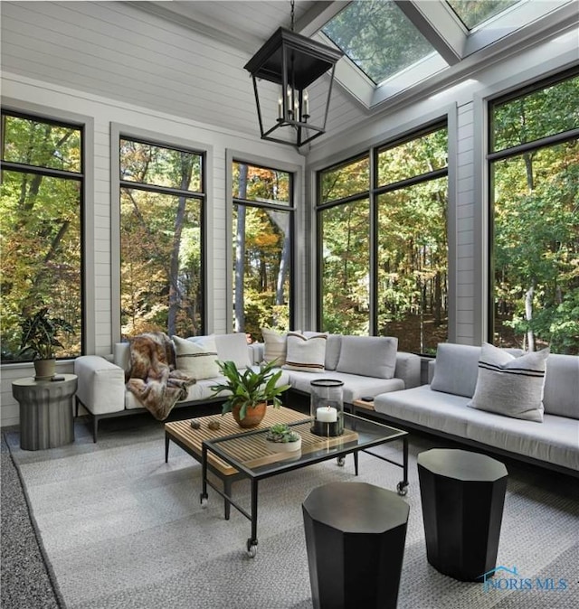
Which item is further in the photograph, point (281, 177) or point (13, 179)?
point (281, 177)

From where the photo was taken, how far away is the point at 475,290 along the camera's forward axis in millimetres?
4008

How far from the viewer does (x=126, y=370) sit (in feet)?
14.1

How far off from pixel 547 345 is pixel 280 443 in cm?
256

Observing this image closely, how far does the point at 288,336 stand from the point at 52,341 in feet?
8.24

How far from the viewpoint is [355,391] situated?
3957 mm

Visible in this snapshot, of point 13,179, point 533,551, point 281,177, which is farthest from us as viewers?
point 281,177

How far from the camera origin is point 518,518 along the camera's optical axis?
2400mm

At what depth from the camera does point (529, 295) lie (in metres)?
3.68

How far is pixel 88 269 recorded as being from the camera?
444 centimetres

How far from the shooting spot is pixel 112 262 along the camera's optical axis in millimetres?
4578

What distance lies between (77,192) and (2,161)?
69cm

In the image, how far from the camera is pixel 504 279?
3865 mm

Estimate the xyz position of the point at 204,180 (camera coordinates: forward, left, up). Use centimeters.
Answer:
(529, 107, 156)

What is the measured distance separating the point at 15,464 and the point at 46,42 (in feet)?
12.5

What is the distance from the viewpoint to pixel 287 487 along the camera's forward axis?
282 centimetres

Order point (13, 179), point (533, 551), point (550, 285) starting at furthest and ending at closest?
point (13, 179) → point (550, 285) → point (533, 551)

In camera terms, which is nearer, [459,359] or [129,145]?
[459,359]

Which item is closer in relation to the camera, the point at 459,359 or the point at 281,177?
the point at 459,359

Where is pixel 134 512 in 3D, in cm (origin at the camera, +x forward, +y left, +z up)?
(249, 92, -123)

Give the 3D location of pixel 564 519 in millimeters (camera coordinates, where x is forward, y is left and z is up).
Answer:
(2393, -1555, -1217)

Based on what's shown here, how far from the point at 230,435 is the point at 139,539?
722 millimetres

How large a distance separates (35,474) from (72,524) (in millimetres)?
899
